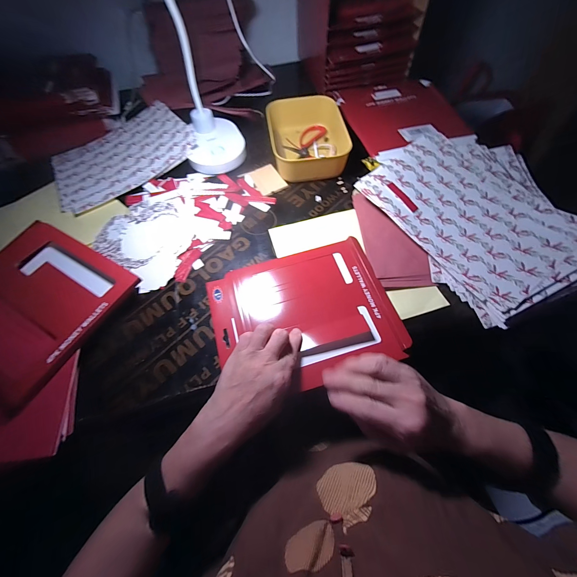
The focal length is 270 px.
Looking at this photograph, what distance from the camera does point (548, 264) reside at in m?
0.363

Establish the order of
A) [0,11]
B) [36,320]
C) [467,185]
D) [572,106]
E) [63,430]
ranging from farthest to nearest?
[572,106], [0,11], [467,185], [36,320], [63,430]

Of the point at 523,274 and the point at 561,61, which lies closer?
the point at 523,274

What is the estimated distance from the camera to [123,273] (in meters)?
0.388

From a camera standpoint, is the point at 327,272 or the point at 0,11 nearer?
the point at 327,272

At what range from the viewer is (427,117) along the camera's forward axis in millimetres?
559

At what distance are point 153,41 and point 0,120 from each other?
0.418 m

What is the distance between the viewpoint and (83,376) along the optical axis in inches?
13.62

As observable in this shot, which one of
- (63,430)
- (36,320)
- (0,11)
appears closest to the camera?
(63,430)

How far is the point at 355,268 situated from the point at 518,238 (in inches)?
9.19

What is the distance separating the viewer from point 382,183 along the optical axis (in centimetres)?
43.1

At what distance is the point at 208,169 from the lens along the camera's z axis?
53.4 cm

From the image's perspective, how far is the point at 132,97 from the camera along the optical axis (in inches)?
26.81

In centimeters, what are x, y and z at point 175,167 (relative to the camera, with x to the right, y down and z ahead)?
(-22.3, -23.8, 53.4)

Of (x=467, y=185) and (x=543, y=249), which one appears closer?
(x=543, y=249)

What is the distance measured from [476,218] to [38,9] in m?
1.000

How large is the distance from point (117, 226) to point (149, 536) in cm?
42.8

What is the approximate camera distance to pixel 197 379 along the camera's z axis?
35.6 cm

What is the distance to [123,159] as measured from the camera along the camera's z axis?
0.554 meters

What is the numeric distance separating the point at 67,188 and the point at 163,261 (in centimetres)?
28.9

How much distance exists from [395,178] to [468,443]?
37.3cm

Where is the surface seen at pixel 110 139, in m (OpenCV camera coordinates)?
(-0.382, -0.320, 0.585)

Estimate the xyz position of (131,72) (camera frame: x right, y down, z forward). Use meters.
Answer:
(-0.414, -0.571, 0.718)
